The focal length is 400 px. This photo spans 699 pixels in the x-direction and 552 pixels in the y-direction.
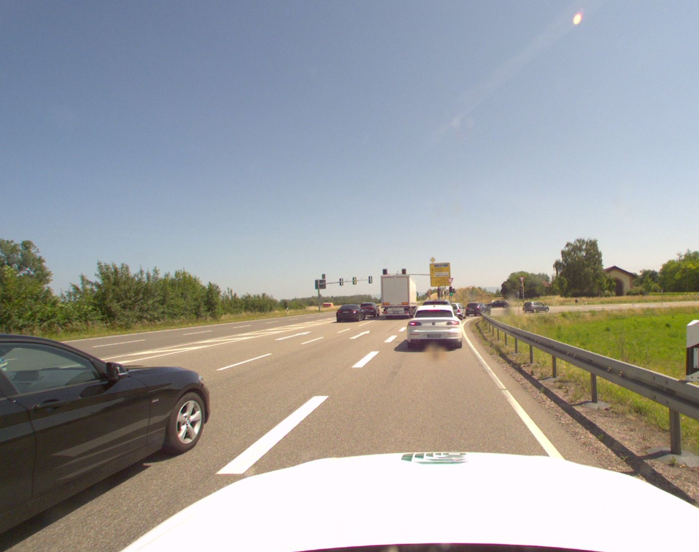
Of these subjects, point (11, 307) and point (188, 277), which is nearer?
point (11, 307)

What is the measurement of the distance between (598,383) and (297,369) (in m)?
6.55

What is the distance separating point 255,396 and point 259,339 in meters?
12.4

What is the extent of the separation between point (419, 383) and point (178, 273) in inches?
1423

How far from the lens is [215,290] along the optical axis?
139ft

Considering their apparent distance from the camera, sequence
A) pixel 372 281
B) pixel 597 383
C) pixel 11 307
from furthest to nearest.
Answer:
pixel 372 281 > pixel 11 307 > pixel 597 383

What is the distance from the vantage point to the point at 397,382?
7326mm

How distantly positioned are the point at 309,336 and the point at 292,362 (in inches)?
341

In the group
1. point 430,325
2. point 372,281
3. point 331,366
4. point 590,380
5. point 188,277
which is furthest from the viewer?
point 372,281

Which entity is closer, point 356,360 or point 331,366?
point 331,366

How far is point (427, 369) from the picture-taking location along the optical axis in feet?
28.5

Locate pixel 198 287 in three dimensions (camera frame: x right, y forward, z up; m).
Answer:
(-13.34, 40.06, -1.12)

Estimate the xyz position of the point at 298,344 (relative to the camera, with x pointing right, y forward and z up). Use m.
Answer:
(-1.84, 15.82, -2.61)

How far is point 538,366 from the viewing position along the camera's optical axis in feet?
28.0

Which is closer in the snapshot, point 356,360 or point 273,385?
point 273,385

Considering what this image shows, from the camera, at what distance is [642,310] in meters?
42.4

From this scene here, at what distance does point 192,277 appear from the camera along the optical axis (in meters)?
40.7

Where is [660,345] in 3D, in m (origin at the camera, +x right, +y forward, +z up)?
(19.02, 21.01, -4.13)

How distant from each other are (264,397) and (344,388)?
1.32 m

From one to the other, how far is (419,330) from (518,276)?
3624 cm

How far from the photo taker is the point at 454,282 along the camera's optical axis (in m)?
48.3

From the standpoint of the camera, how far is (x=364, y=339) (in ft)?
56.4

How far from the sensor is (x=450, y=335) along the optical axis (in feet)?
39.1
